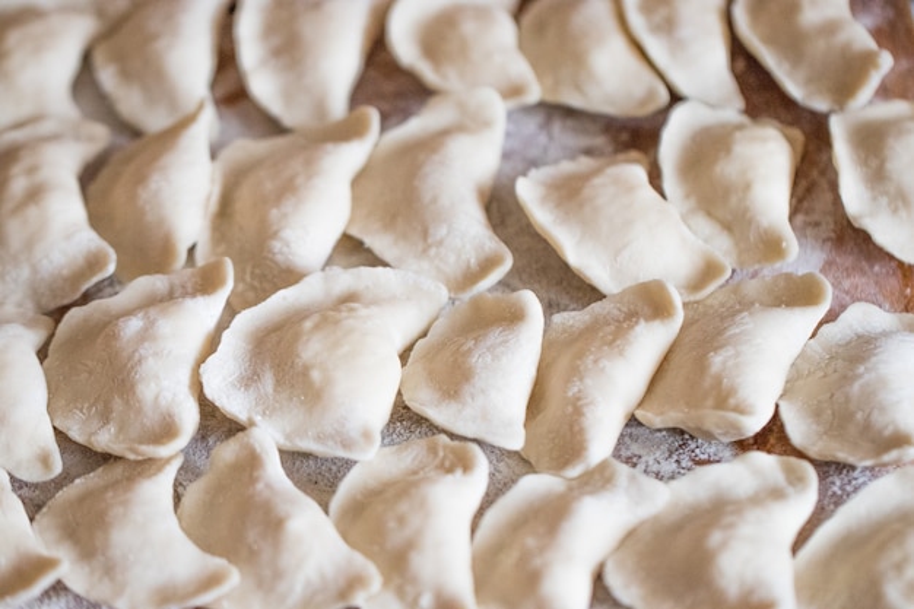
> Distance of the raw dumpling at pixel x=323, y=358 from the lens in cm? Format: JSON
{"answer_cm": 50.1}
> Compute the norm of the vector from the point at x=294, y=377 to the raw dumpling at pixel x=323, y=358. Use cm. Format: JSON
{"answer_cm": 1.0}
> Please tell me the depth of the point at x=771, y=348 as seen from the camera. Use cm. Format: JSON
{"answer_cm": 50.0}
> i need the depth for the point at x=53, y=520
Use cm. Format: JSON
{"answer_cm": 48.6}
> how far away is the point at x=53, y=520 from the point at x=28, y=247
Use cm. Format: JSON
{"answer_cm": 10.1}
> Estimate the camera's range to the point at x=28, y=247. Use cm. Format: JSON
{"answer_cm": 54.2}
